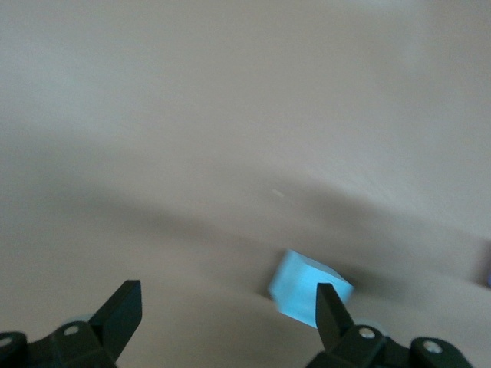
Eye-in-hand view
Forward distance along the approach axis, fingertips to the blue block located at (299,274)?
14 centimetres.
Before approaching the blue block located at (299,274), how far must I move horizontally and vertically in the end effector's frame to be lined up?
Right: 6 centimetres, down: 4 centimetres.
